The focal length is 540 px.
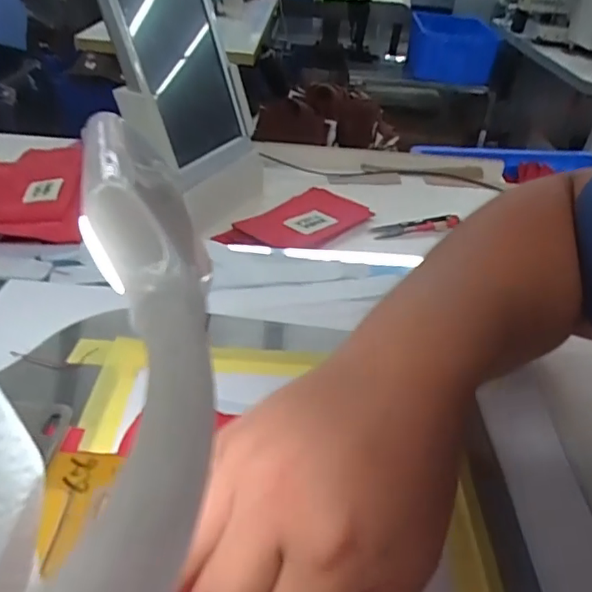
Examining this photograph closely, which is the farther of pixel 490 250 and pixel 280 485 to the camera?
pixel 490 250

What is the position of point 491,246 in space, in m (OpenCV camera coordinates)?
(0.123, -0.031, 0.339)

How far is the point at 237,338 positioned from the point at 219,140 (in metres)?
0.270

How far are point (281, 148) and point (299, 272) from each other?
278 millimetres

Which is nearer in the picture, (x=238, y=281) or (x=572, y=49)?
(x=238, y=281)

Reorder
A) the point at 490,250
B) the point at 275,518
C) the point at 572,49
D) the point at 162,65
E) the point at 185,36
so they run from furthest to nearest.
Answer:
1. the point at 572,49
2. the point at 162,65
3. the point at 185,36
4. the point at 490,250
5. the point at 275,518

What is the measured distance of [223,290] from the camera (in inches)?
17.54

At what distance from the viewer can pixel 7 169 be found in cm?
64.7

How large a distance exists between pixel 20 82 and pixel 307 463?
2458 mm

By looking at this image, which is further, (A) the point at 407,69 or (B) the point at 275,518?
(A) the point at 407,69

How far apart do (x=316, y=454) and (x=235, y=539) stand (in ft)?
0.128

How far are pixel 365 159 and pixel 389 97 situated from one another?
2.129 m

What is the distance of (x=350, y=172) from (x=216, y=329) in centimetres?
36.9

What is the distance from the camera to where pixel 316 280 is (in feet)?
1.523

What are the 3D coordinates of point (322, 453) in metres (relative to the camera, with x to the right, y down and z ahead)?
(0.009, 0.056, 0.191)

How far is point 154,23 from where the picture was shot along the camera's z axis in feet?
2.209

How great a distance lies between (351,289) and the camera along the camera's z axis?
0.456 meters

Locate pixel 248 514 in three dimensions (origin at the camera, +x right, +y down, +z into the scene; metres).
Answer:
(-0.016, 0.074, 0.183)

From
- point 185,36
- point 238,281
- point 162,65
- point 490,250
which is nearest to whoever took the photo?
point 490,250

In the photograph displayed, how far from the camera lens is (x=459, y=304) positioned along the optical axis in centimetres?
31.4

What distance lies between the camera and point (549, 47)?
214.4 cm

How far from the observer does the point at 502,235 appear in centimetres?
34.2

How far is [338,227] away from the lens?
1.871 ft
